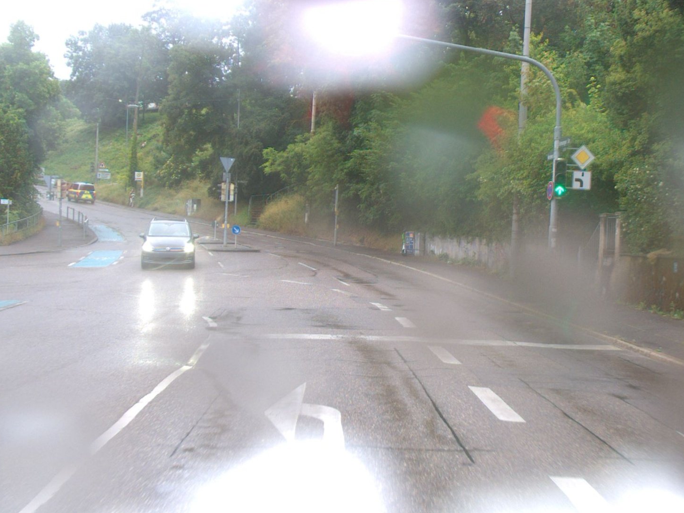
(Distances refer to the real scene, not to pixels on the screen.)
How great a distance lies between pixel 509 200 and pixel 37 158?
3104cm

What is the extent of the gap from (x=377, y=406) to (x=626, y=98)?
1356 cm

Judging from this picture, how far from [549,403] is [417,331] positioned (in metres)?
5.43

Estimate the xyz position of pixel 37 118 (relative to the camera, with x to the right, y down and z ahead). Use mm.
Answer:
(-17420, -7566, 44466)

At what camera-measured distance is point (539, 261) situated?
23.4 meters

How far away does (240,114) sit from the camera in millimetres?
61031

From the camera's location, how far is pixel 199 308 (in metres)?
15.7

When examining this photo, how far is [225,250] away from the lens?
3628 centimetres

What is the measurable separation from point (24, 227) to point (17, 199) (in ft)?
5.81

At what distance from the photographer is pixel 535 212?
2287 cm

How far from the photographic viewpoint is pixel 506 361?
1010 cm

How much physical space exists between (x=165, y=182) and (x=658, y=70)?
212 feet

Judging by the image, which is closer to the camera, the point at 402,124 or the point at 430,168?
the point at 430,168

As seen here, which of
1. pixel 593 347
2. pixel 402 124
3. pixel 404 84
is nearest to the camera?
pixel 593 347

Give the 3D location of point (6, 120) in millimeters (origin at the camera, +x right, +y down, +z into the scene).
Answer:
(-17992, -6955, 41781)

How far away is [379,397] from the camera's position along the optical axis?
742 centimetres

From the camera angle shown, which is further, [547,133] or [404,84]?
[404,84]

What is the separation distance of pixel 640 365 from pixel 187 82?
5563 centimetres

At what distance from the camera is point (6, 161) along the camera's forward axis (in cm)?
4119

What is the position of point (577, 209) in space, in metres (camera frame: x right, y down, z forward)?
(6.77, -1.30, 21.62)

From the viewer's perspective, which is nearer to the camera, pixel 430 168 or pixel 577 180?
pixel 577 180

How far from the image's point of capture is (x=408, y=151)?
33.2 m

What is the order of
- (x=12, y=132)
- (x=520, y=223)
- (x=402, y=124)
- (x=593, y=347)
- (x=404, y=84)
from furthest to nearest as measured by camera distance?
(x=404, y=84) → (x=12, y=132) → (x=402, y=124) → (x=520, y=223) → (x=593, y=347)
